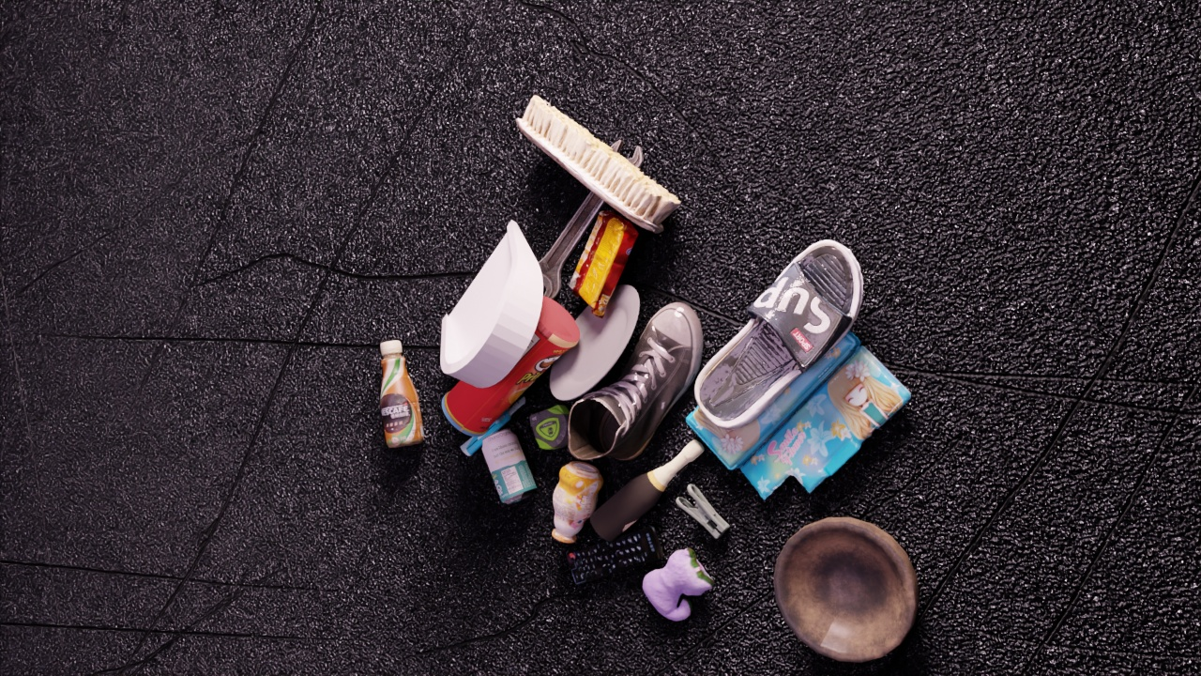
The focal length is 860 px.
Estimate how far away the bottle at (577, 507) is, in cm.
119.6
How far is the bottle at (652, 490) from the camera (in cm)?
114.9
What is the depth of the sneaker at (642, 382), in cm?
111.6
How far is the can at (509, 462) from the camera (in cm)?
125.7
